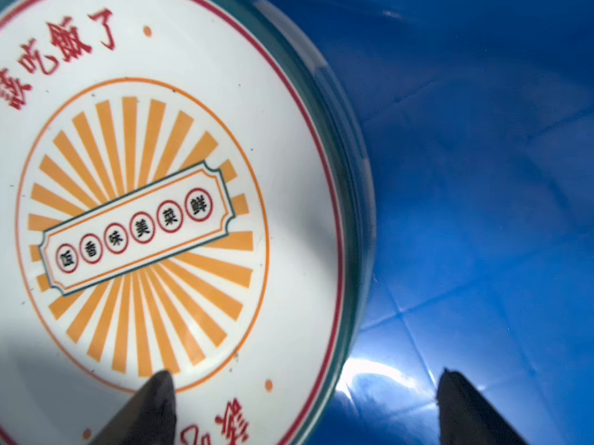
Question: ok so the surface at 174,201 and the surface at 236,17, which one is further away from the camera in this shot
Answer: surface at 174,201

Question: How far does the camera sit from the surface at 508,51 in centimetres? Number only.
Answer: 12.9

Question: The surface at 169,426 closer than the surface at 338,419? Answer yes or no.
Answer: Yes

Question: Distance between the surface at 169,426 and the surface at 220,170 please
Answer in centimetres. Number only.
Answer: 7.8

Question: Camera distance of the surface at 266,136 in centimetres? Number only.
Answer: 12.7

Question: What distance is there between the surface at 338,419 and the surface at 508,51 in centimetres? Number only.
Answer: 15.6

